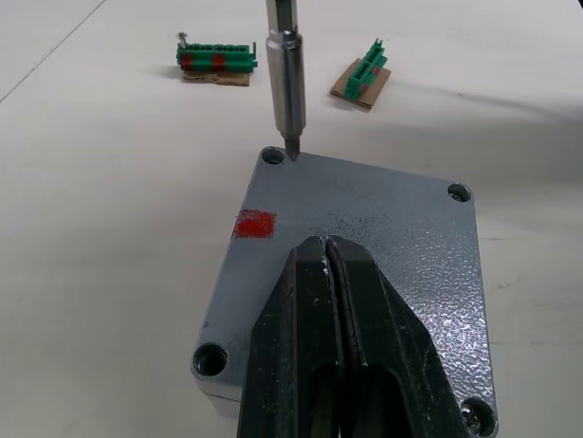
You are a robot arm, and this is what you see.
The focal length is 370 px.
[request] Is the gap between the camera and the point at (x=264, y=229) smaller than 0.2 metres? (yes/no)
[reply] Yes.
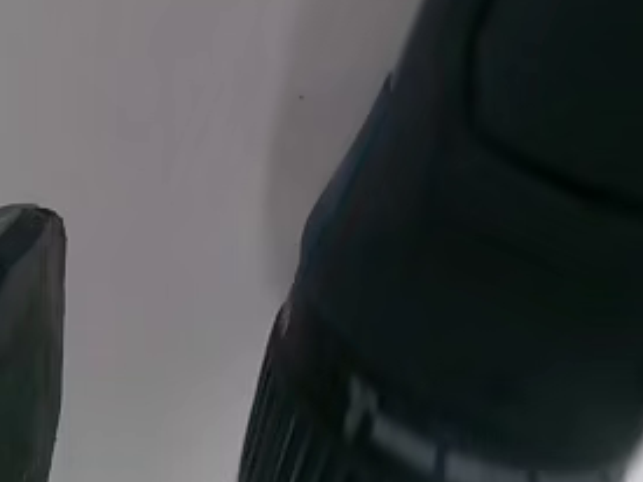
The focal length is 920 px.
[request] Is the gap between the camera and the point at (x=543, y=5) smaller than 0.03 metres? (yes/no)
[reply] No.
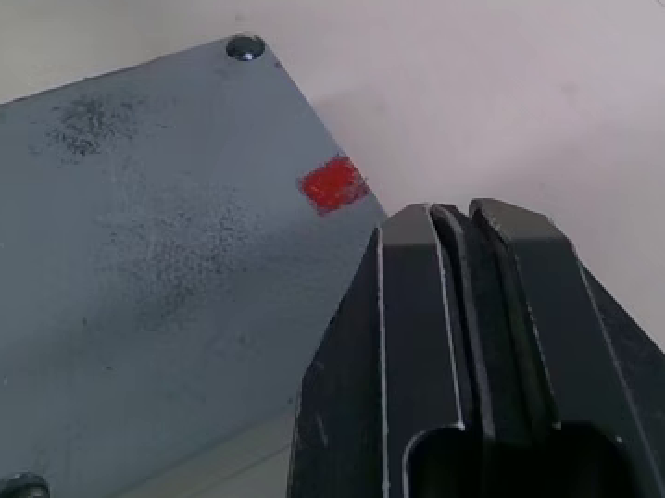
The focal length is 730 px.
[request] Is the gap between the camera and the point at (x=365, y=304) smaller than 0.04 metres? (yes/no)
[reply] No.
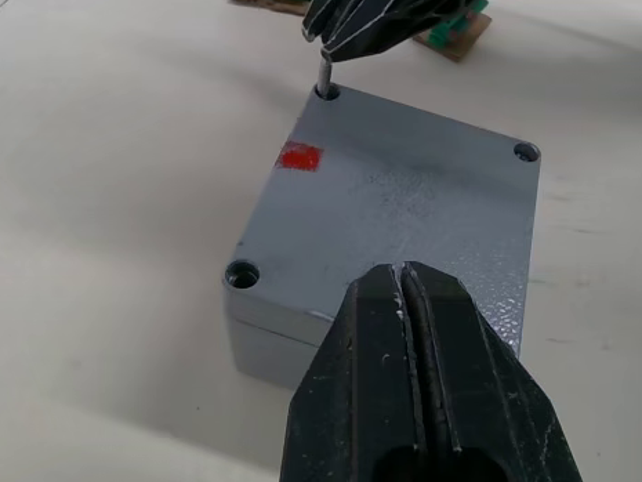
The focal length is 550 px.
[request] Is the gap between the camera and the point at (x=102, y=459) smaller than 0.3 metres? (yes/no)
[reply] Yes.
